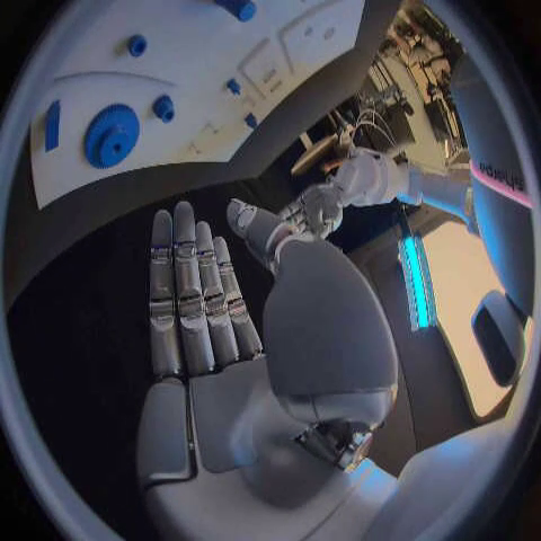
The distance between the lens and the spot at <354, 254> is 2.606m.
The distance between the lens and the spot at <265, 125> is 0.323m.
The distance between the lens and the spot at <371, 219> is 2.320m.
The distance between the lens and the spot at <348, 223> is 2.489m.
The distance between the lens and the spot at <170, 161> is 0.200m.
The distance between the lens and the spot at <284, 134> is 0.453m.
